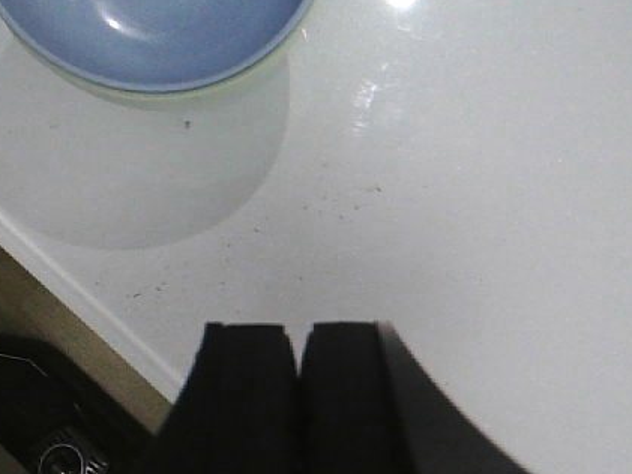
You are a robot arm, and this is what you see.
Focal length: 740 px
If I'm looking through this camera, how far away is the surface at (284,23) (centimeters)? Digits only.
29.3
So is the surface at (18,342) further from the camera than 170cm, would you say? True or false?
false
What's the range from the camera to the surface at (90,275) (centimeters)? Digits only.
31.4
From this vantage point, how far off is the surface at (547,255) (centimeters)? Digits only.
33.2
